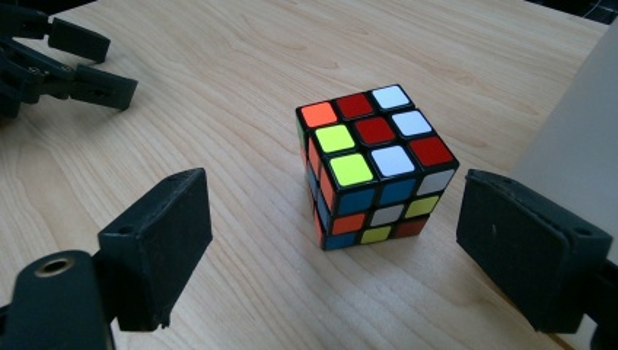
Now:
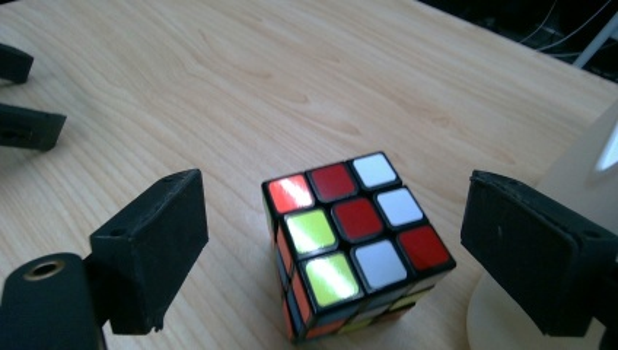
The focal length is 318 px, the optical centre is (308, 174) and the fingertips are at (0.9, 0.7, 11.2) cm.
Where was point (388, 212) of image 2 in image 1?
[401, 126]
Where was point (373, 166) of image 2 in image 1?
[390, 94]
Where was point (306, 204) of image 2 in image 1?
[332, 121]
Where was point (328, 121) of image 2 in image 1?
[357, 83]
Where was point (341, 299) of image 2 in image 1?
[359, 182]
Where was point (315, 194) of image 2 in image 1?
[339, 114]
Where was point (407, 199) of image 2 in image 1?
[418, 117]
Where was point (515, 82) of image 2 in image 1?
[544, 43]
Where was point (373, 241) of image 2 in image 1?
[387, 146]
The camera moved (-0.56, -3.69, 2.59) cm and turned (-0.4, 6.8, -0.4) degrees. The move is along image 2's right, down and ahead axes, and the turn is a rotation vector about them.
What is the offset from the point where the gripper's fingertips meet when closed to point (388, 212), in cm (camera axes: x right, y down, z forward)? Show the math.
Same point in image 1: (401, 126)
Lens distortion: small
Corrected for the turn = (401, 126) rotated by (0.4, -6.8, 0.4) degrees = (362, 126)
Disparity in y = 126 − 212 = -86 px
Pixels from centre = 126 − 174 = -48 px
Depth = (focal length × move down − pixels from centre × move ahead) / disparity = (318 × (-3.69) − (-48) × 2.59) / (-86) = (-1173.42 − (-124.32)) / (-86) = -1049.1 / (-86) = 12.2 cm
Right of the camera = (x − centre x) × depth / focal length = (388 − 308) × 12.2 / 318 = 3.1 cm
Down from the camera = (y − centre y) × depth / focal length = (212 − 174) × 12.2 / 318 = 1.5 cm
From the fingertips = (right, down, depth) − fingertips = (3.1, 1.5, 12.2) − (0.9, 0.7, 11.2) = (2.2, 0.8, 1.0) cm
Is that point where the fingertips would close? maybe
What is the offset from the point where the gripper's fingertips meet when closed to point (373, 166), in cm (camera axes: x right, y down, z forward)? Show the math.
Same point in image 1: (390, 94)
Lens distortion: small
Corrected for the turn = (390, 94) rotated by (0.4, -6.8, 0.4) degrees = (351, 94)
Disparity in y = 94 − 166 = -72 px
Pixels from centre = 94 − 174 = -80 px
Depth = (focal length × move down − pixels from centre × move ahead) / disparity = (318 × (-3.69) − (-80) × 2.59) / (-72) = (-1173.42 − (-207.2)) / (-72) = -966.22 / (-72) = 13.4 cm
Right of the camera = (x − centre x) × depth / focal length = (373 − 308) × 13.4 / 318 = 2.7 cm
Down from the camera = (y − centre y) × depth / focal length = (166 − 174) × 13.4 / 318 = -0.3 cm
From the fingertips = (right, down, depth) − fingertips = (2.7, -0.3, 13.4) − (0.9, 0.7, 11.2) = (1.8, -1.0, 2.2) cm
Is that point where the fingertips would close? no
